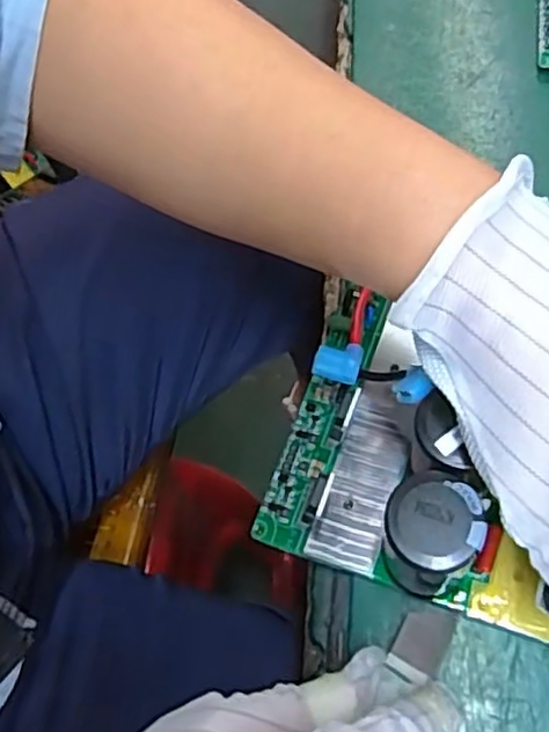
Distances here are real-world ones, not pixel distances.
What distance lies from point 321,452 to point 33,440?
22.2 centimetres

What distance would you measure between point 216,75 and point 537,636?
213mm

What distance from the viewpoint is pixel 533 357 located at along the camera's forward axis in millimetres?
193

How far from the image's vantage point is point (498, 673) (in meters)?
0.250

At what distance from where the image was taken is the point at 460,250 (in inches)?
7.76

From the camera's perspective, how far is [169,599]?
46.4 centimetres

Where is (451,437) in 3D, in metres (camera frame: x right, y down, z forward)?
(0.056, 0.021, 0.228)

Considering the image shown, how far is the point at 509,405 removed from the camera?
0.198 metres

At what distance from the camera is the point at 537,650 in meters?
0.251

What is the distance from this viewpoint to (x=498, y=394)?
0.200 m

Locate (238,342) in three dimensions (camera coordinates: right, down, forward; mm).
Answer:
(-20, -17, 465)

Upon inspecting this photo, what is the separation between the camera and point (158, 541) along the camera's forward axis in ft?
1.901

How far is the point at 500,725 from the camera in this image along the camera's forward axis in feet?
0.806

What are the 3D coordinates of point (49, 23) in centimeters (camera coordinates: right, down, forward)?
(-7.4, -11.5, 24.5)

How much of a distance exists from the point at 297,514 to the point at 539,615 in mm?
90
